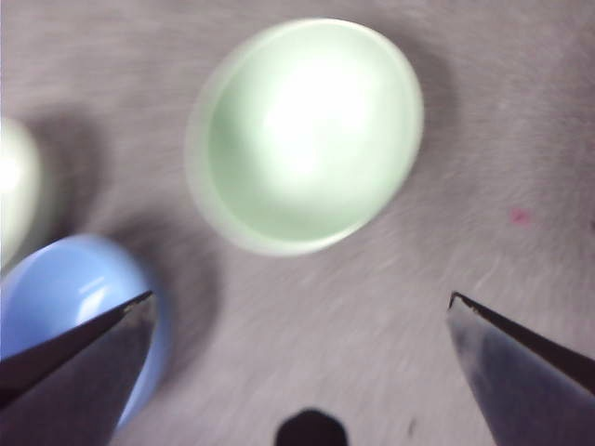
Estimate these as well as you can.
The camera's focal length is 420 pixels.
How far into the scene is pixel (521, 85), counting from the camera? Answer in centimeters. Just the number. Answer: 25.4
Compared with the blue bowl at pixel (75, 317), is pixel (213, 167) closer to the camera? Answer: yes
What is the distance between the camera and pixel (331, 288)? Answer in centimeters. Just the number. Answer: 27.6
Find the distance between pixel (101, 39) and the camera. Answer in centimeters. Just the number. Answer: 38.8
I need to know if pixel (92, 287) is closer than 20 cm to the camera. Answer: no
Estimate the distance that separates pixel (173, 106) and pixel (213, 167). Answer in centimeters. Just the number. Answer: 10.8
